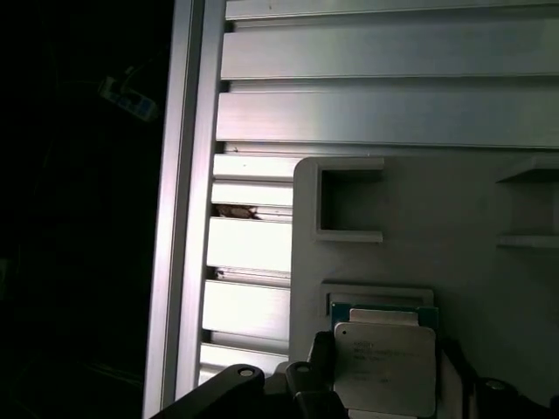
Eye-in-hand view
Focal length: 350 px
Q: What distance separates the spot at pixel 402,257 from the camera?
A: Roughly 17.8 cm.
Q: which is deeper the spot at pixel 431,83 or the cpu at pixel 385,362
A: The more distant is the spot at pixel 431,83.
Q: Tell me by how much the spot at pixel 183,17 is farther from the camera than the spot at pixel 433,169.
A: The gap is 4.0 cm.
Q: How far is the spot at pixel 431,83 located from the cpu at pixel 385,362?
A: Roughly 15.0 cm.
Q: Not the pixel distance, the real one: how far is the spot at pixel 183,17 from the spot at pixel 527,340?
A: Best guess: 26.4 cm.
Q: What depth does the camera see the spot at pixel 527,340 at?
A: It's 16.4 cm away.
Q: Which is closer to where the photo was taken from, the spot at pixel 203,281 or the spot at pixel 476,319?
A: I'd say the spot at pixel 476,319.
